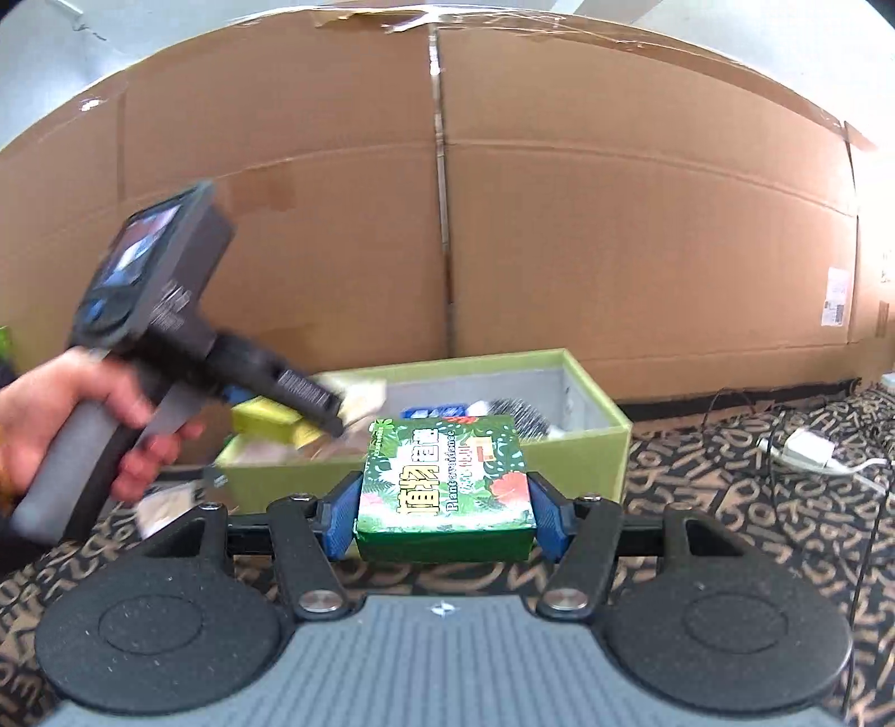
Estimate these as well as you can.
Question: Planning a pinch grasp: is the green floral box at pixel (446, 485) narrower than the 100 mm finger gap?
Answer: yes

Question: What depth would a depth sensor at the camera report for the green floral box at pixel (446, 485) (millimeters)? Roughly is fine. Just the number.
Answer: 125

